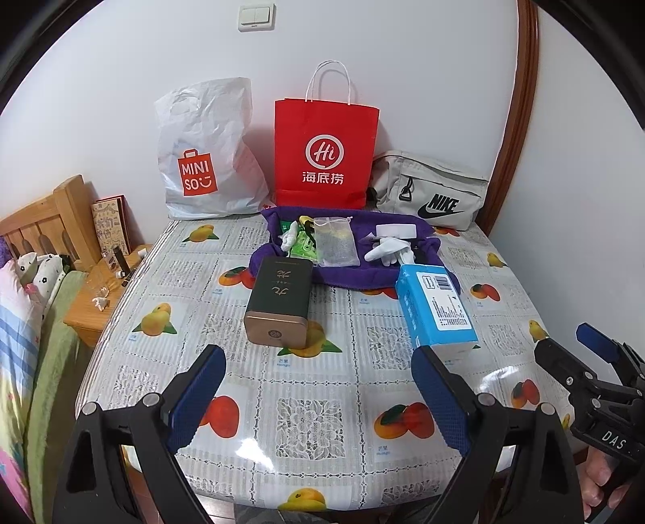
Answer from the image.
estimated depth of the red paper bag seen at 325,155: 51.1cm.
the purple cloth seen at 347,278 distance from lens: 39.9cm.
closer one (the grey Nike bag seen at 431,194, pixel 486,205): The grey Nike bag seen at 431,194.
closer to camera (the white Miniso bag seen at 206,157 vs pixel 127,281): The white Miniso bag seen at 206,157.
closer one (the white glove seen at 387,250, the table seen at 315,411): The table.
